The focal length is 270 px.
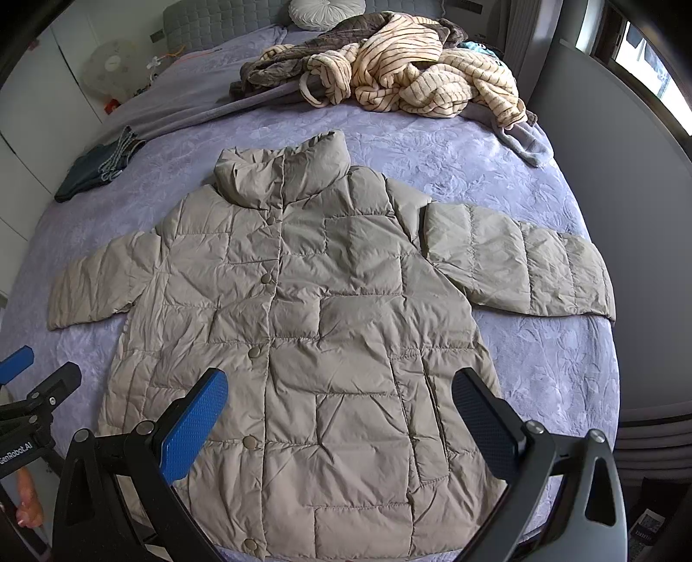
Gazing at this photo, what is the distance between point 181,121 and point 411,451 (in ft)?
2.988

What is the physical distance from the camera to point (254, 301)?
0.321 m

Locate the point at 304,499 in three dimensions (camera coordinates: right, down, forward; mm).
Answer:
(-39, 208, 208)

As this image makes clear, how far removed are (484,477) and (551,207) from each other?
0.478 metres

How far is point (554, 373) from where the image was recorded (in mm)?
278

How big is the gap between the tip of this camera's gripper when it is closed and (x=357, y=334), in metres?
0.165

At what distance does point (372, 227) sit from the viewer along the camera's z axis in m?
0.356

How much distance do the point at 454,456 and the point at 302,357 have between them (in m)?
0.204

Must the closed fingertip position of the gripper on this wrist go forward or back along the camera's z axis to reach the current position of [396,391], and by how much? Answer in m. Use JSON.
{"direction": "forward", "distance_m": 0.141}

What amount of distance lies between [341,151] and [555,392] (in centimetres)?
48.0

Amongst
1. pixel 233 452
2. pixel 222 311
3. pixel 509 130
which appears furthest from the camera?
pixel 509 130

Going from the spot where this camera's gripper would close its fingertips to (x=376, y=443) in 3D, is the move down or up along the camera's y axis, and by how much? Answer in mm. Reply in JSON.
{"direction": "down", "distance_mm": 117}

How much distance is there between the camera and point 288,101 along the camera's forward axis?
557mm

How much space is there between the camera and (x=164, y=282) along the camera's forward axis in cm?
34.9

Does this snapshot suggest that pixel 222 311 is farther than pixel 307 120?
No

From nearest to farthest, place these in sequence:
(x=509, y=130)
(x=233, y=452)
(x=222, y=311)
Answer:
(x=233, y=452)
(x=222, y=311)
(x=509, y=130)

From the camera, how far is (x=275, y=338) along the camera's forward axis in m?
0.298

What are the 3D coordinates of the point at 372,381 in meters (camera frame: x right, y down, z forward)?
(0.032, 0.094, 0.271)

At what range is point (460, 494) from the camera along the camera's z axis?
0.208 m

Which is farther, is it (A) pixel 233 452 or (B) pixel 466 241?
(B) pixel 466 241

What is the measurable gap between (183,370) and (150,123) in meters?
0.838

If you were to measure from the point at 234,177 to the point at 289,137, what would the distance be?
205mm

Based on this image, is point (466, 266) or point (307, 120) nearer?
point (466, 266)

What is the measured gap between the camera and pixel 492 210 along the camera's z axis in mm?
373

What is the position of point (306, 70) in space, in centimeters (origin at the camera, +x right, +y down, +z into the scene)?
(-8.4, -52.1, 46.4)

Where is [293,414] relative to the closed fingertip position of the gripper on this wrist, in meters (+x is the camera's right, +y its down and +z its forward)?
(-0.052, 0.089, 0.125)

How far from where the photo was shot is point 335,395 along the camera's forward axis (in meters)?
0.265
